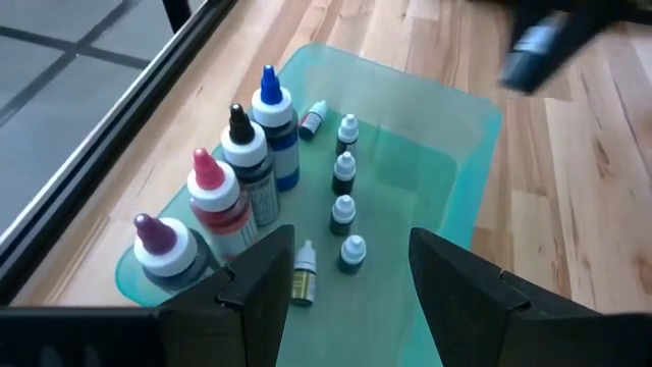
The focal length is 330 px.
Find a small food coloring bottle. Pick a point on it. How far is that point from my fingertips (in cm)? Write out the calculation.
Where the fingertips would meet: at (358, 245), depth ≈ 11.0 cm
Small food coloring bottle: at (304, 278), depth ≈ 24.2 cm
Forward = object depth − fingertip depth = 24.2 − 11.0 = 13.2 cm
Right of the fingertips ≈ -2.8 cm
Down from the fingertips ≈ 4.8 cm
Straight-line distance = √(forward² + right² + down²) = √(13.2² + (-2.8)² + 4.8²) = 14.3 cm
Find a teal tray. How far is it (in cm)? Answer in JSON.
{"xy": [429, 126], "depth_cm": 32.1}
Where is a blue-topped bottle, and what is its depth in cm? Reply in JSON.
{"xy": [275, 116], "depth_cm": 22.5}
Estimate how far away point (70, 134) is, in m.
1.405
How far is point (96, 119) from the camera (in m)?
1.450
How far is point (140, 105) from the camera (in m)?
0.329
